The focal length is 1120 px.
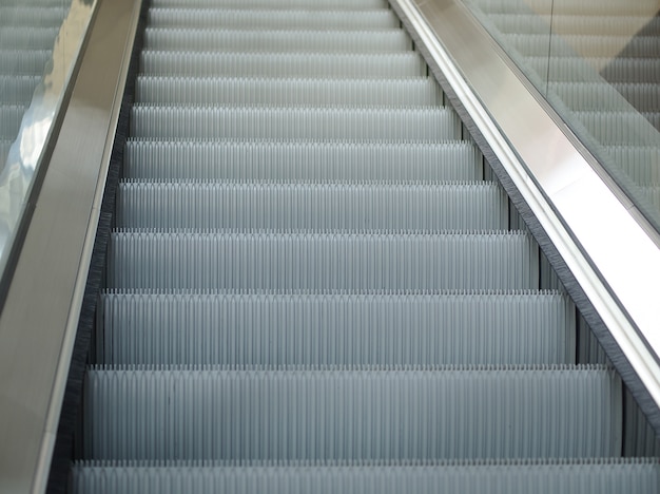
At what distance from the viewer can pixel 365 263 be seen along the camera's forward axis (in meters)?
3.82

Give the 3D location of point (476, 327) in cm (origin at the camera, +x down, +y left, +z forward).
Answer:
(25, -45, 342)

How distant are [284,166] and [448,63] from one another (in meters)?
1.12

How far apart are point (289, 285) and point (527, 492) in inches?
53.6

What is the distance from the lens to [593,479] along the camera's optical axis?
2701mm

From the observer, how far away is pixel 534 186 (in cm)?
394

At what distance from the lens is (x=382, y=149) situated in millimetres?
4680

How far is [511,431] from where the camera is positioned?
9.96 ft

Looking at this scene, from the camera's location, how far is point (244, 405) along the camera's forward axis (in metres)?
3.01

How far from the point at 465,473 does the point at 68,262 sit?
1240 millimetres

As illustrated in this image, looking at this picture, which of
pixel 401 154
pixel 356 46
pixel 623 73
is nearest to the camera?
pixel 623 73

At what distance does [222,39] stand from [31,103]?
2.87 meters

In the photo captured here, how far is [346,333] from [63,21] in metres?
1.89

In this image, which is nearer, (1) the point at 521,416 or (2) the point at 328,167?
(1) the point at 521,416

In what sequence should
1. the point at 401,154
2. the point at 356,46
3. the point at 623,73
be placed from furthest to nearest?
the point at 356,46 → the point at 401,154 → the point at 623,73

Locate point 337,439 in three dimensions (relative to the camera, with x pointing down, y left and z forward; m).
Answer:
(0.52, -0.02, 3.03)

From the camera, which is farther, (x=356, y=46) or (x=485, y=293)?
(x=356, y=46)

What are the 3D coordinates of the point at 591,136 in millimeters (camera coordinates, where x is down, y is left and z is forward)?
(-369, -878, 3740)

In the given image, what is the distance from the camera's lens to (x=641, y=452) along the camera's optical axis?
9.89 ft

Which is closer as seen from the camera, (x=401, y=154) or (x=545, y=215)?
(x=545, y=215)

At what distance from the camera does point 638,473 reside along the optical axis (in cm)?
273

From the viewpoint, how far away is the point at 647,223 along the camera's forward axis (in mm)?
3211

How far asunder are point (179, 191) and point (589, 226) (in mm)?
1542
